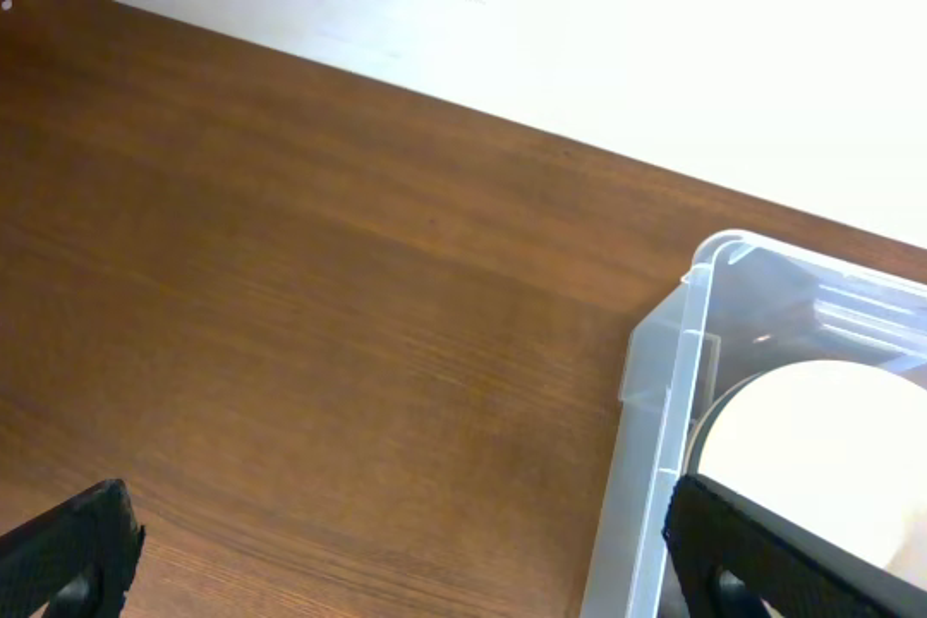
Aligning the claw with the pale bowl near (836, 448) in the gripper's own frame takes 0.311 metres right and 0.194 metres down.
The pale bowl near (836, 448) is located 0.442 metres from the end effector's fingertips.
